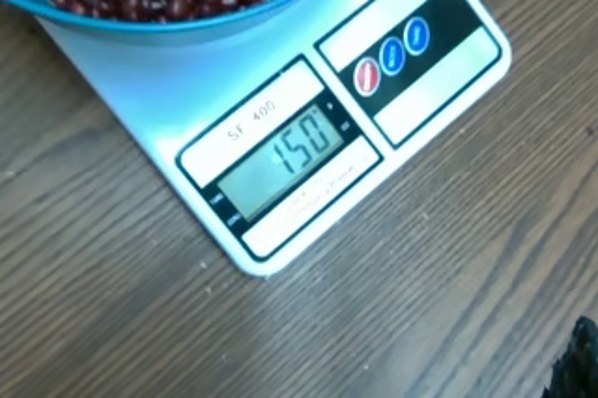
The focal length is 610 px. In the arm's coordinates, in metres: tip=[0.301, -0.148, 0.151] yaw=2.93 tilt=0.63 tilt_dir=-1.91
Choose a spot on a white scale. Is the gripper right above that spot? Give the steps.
White scale: at (279, 114)
Going straight down, the gripper lands at: (235, 297)
Error right in the picture ≈ 0.015 m
Error up in the picture ≈ 0.073 m
Picture right, in the arm's axes = (cos(yaw), sin(yaw)) = (cos(2.93), sin(2.93)) = (-0.978, 0.210)
Picture up, in the arm's axes = (-sin(yaw), cos(yaw)) = (-0.210, -0.978)
Move = error right × picture right + error up × picture up = 0.015 × (-0.978, 0.210) + 0.073 × (-0.210, -0.978) = (-0.030, -0.068) m
Target = tip + move = (0.301, -0.148) + (-0.030, -0.068) = (0.271, -0.216) m
Distance to move = √((-0.030)² + (-0.068)²) = 0.074 m
Lined up (within 0.02 m)? 0.074 ≥ 0.02, so no
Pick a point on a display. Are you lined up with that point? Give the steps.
Display: at (307, 141)
Going straight down, the gripper lands at: (235, 297)
Error right in the picture ≈ 0.027 m
Error up in the picture ≈ 0.063 m
Picture right, in the arm's axes = (cos(yaw), sin(yaw)) = (cos(2.93), sin(2.93)) = (-0.978, 0.210)
Picture up, in the arm's axes = (-sin(yaw), cos(yaw)) = (-0.210, -0.978)
Move = error right × picture right + error up × picture up = 0.027 × (-0.978, 0.210) + 0.063 × (-0.210, -0.978) = (-0.040, -0.056) m
Target = tip + move = (0.301, -0.148) + (-0.040, -0.056) = (0.261, -0.204) m
Distance to move = √((-0.040)² + (-0.056)²) = 0.069 m
Lined up (within 0.02 m)? 0.069 ≥ 0.02, so no
